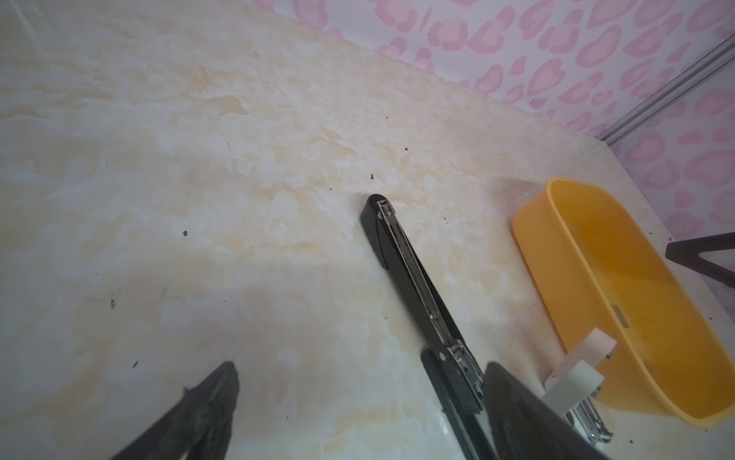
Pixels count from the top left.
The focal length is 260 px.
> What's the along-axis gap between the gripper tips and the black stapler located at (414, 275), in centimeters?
12.3
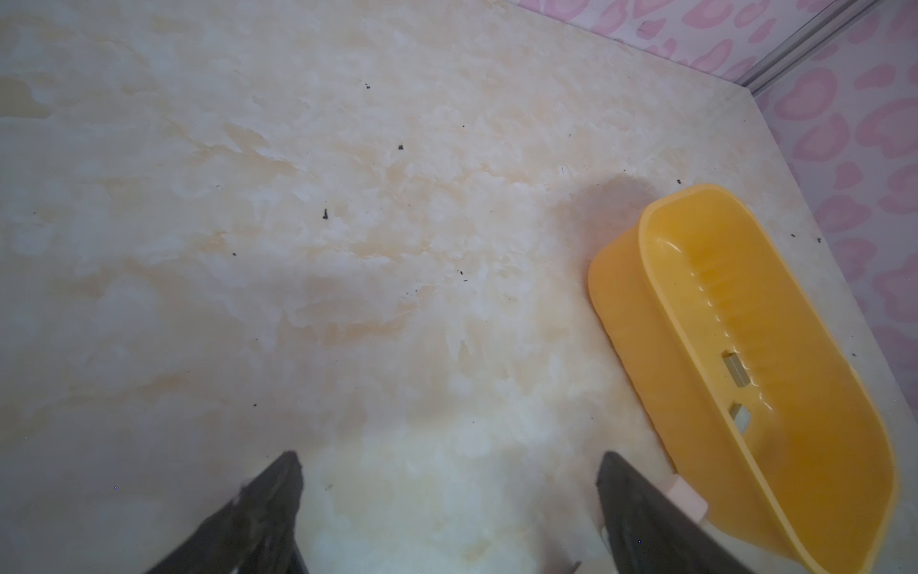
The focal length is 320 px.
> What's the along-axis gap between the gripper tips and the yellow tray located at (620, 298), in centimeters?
14.2
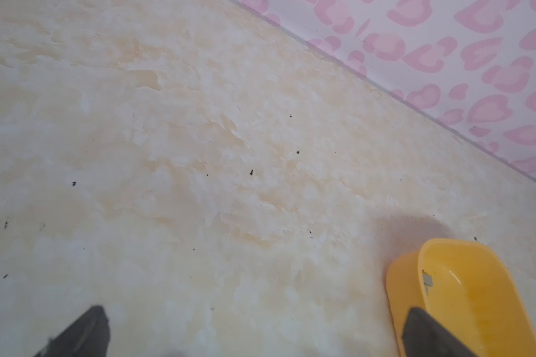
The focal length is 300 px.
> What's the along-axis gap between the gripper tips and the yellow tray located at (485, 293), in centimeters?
21.0
